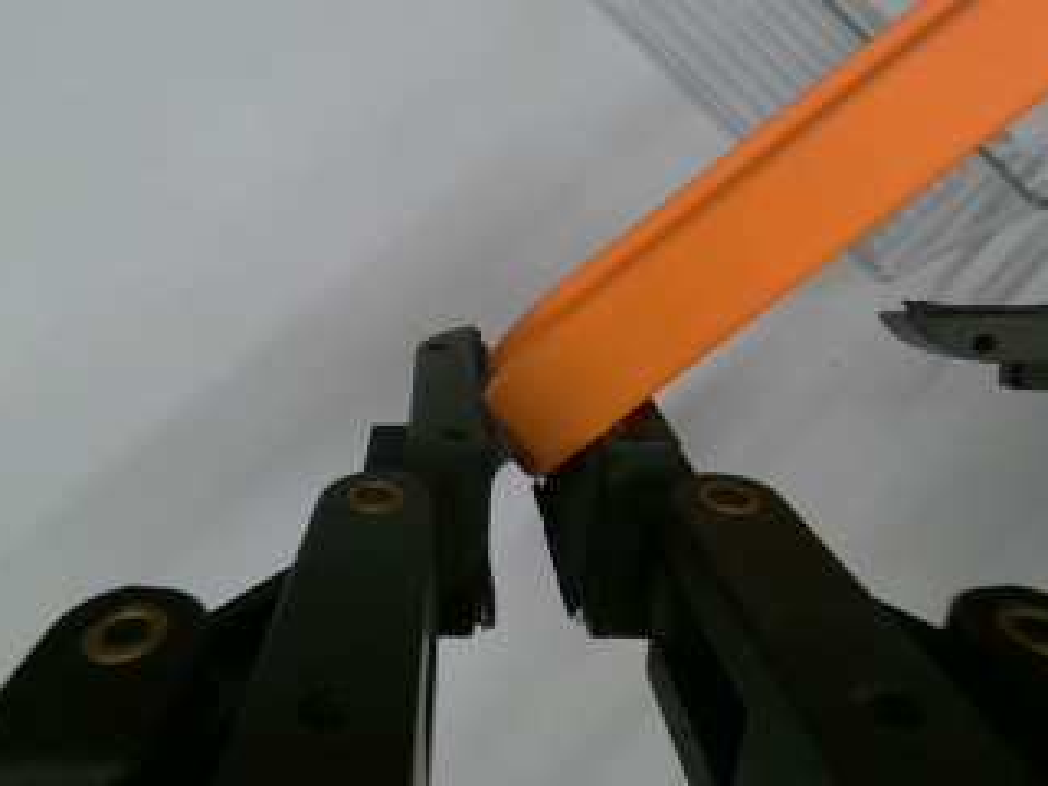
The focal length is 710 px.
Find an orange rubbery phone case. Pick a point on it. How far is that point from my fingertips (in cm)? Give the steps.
Where the fingertips would meet: at (499, 362), depth ≈ 10.8 cm
Orange rubbery phone case: at (967, 60), depth ≈ 7.7 cm
Ahead = object depth - fingertip depth = 7.7 - 10.8 = -3.1 cm
Right of the fingertips ≈ 5.0 cm
Down from the fingertips ≈ -3.2 cm
Straight-line distance = √(ahead² + right² + down²) = √((-3.1)² + 5.0² + (-3.2)²) = 6.7 cm
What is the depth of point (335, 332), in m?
0.264
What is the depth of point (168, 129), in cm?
27.3
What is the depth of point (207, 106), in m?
0.276
